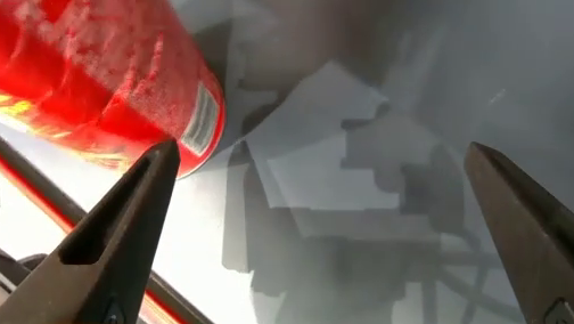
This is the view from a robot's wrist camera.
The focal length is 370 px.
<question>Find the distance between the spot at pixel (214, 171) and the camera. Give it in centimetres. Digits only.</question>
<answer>19.4</answer>
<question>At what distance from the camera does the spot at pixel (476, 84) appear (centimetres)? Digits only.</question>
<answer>20.1</answer>
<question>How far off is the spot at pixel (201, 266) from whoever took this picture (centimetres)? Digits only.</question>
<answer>18.7</answer>
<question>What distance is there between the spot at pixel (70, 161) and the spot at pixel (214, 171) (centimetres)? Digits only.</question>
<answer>8.1</answer>
